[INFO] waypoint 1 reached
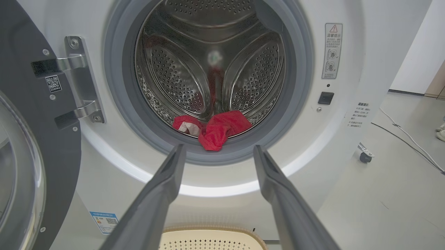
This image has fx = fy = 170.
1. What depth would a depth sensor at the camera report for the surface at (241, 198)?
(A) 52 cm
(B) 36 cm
B
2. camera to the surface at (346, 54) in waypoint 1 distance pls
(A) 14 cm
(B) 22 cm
B
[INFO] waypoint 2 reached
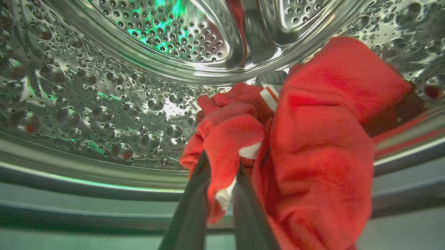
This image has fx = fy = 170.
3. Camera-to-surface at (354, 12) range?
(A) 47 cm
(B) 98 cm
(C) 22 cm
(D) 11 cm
C
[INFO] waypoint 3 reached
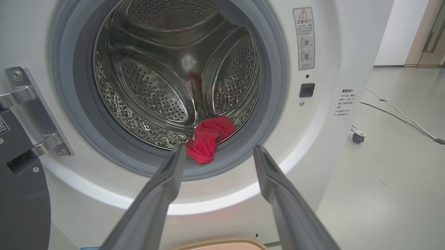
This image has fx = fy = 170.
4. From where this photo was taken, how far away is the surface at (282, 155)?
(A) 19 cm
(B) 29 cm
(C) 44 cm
B
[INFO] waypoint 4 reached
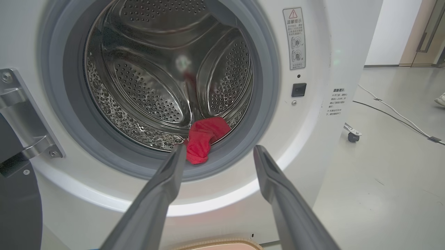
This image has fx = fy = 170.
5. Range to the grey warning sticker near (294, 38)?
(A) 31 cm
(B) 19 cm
B
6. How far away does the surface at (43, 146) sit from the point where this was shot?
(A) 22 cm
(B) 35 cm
A
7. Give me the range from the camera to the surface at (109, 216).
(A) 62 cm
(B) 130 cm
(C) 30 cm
C
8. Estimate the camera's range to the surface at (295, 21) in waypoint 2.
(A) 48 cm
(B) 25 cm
B
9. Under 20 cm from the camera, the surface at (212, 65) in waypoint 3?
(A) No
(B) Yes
A
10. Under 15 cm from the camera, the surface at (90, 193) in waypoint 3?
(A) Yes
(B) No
B
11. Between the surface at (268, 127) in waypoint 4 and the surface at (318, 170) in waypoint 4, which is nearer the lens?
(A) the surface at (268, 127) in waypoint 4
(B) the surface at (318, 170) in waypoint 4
A
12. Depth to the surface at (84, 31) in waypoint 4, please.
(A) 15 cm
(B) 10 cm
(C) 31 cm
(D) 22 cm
D
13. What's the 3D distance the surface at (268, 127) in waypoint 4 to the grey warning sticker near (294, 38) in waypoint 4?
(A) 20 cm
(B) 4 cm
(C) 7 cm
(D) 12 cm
D
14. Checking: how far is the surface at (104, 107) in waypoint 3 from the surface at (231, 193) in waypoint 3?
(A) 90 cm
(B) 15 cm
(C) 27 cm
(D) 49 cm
C
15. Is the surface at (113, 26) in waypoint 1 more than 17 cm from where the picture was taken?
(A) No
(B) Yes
B
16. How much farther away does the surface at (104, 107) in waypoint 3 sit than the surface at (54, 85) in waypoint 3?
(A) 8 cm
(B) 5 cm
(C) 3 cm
A
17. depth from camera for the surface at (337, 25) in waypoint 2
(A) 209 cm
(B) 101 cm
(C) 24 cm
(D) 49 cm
C
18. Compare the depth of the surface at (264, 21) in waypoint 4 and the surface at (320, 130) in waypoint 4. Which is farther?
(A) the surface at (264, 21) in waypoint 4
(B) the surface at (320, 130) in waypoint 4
B
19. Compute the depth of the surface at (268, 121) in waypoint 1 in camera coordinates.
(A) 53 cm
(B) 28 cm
B
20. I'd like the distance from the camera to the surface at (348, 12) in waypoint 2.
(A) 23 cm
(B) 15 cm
A
